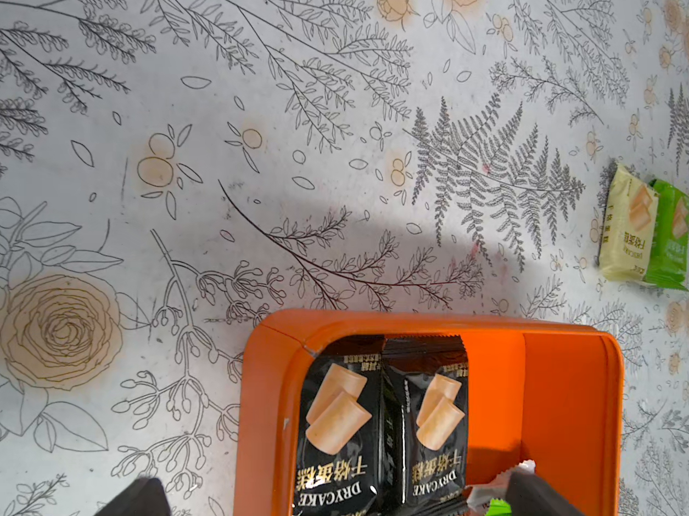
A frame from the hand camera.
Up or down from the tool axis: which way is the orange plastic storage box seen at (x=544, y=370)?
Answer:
down
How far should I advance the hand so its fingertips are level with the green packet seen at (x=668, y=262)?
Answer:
21 centimetres
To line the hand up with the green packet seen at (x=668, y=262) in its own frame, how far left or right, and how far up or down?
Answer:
27 centimetres to the right, then 3 centimetres down
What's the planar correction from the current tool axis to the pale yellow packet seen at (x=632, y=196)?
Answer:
23 centimetres to the right, then 2 centimetres up
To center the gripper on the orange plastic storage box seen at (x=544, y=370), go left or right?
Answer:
right
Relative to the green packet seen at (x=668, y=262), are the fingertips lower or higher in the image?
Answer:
lower
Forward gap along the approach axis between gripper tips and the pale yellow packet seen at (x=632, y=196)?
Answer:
21 centimetres
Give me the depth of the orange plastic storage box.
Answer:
23 centimetres
